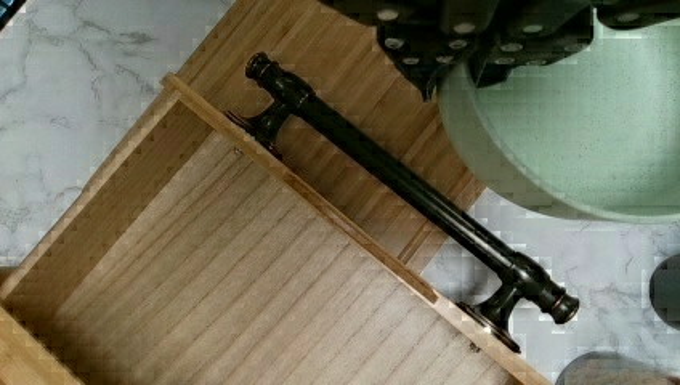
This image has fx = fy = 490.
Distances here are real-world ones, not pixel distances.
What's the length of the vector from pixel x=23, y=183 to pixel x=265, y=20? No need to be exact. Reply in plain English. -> Roughly 288 mm.
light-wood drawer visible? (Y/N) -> Y.
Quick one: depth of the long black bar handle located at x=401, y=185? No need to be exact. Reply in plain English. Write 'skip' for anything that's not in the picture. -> Looks like 386 mm.
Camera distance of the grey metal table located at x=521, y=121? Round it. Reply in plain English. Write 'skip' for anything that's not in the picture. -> skip
